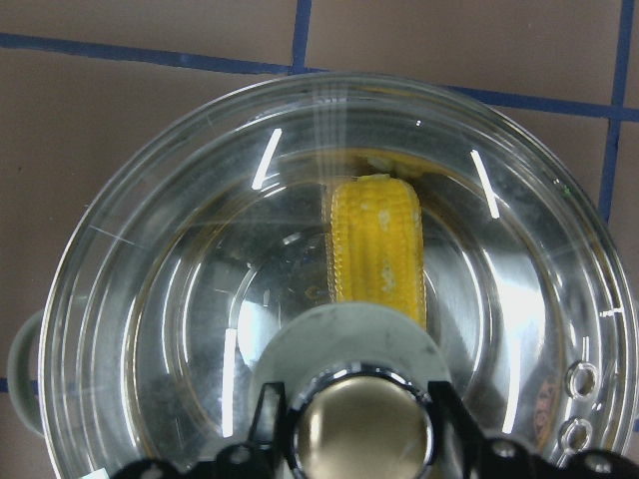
Query: Could you estimate how far the point at (x=402, y=127) is from the camera? No need to be exact. Reply in plain English.
Result: I'd say 8 in.
Query: Would the point at (x=45, y=50) be farther from the viewpoint than the point at (x=393, y=375)? Reply YES or NO.
Result: YES
Query: The point at (x=383, y=378) vs the point at (x=369, y=297), which is nearer the lens? Reply in plain English.
Result: It's the point at (x=383, y=378).
Query: So how far away from us is the point at (x=203, y=300) in this picture? No need to be exact. Reply in plain English.
Result: Roughly 8 in.
Query: depth from camera for the point at (x=615, y=262)
No need to be exact. Reply in plain English.
Result: Roughly 7 in from the viewpoint.
